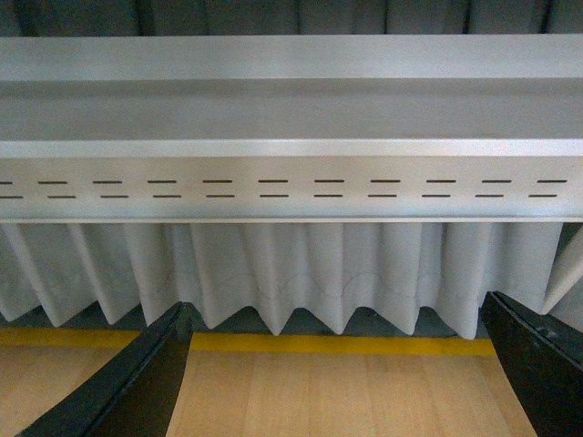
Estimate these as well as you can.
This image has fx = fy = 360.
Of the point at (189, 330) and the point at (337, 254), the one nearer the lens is the point at (189, 330).
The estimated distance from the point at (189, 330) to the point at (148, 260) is 71 centimetres.
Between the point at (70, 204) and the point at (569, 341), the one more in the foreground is the point at (569, 341).
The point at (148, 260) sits 75 centimetres from the camera.
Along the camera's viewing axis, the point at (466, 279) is 72 centimetres out.
